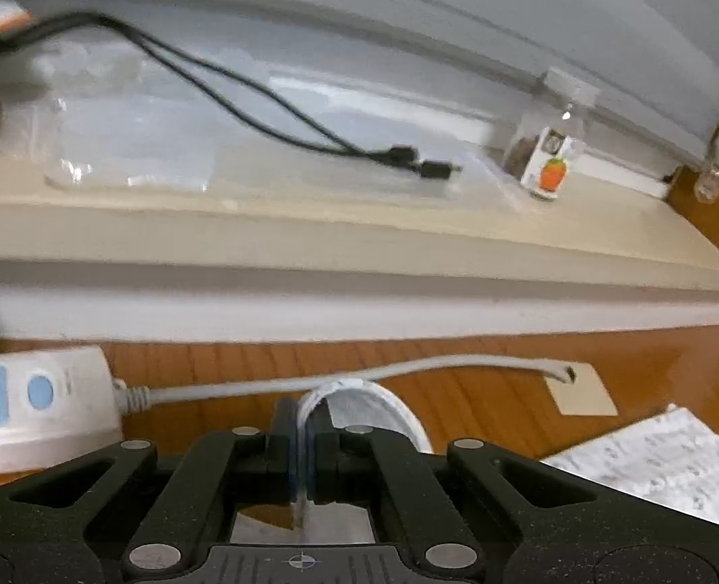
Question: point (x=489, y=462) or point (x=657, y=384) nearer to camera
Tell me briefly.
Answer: Point (x=489, y=462), I think.

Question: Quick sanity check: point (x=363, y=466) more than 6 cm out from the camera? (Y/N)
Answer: Y

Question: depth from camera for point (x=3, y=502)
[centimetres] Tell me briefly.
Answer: 6.0 cm, roughly.

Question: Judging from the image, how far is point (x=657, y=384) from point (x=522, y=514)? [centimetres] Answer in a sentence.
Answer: The distance is about 44.7 cm.

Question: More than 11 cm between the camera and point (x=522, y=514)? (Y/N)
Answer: N

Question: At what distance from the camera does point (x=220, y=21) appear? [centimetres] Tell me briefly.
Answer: 23.8 cm.

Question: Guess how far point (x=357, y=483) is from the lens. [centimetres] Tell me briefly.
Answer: Maybe 9.5 cm.

